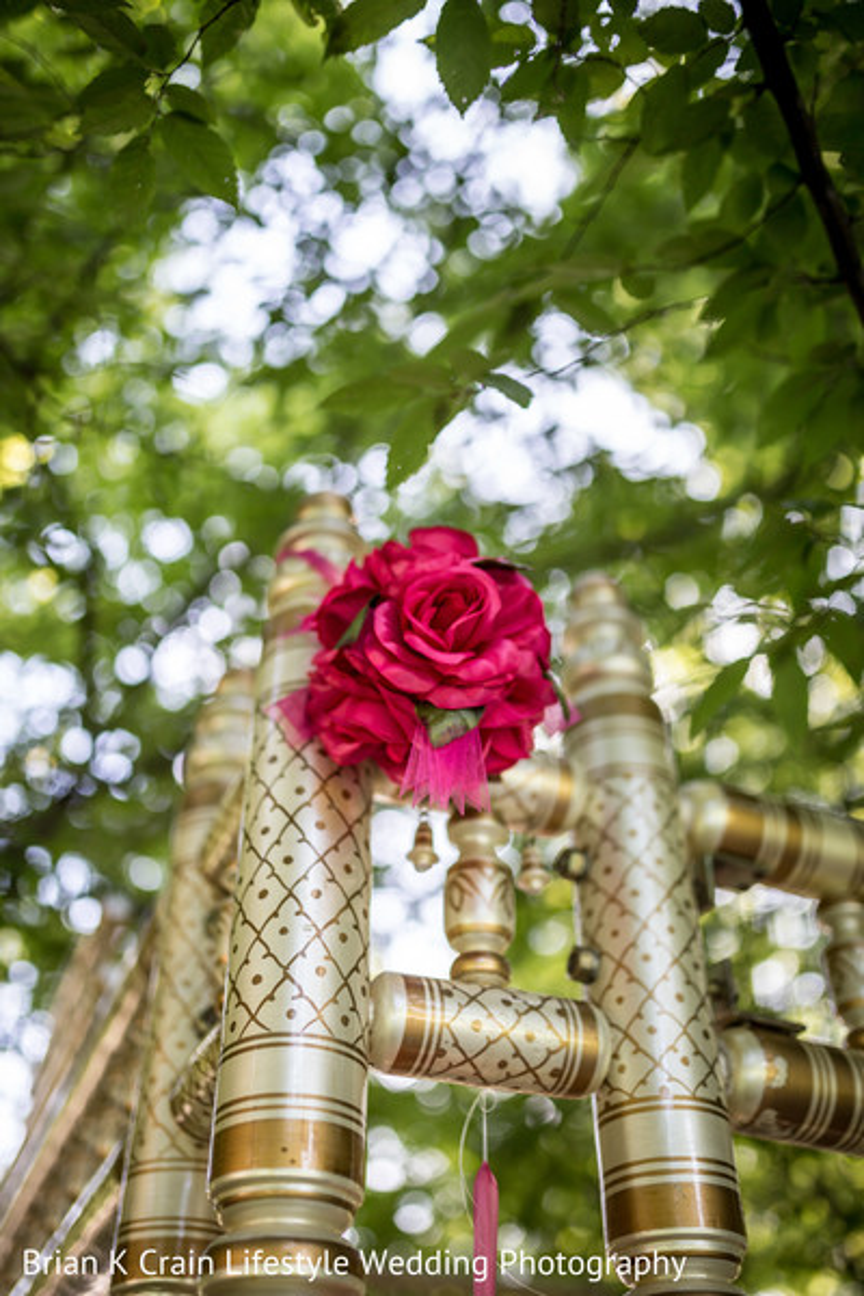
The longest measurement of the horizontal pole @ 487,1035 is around 13.9 centimetres.
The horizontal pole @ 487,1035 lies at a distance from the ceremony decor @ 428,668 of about 21.8 centimetres.
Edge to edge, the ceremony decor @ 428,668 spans 14.4 centimetres.
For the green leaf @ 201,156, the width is 3.3 centimetres.
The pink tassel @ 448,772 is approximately 5.1 centimetres in width.
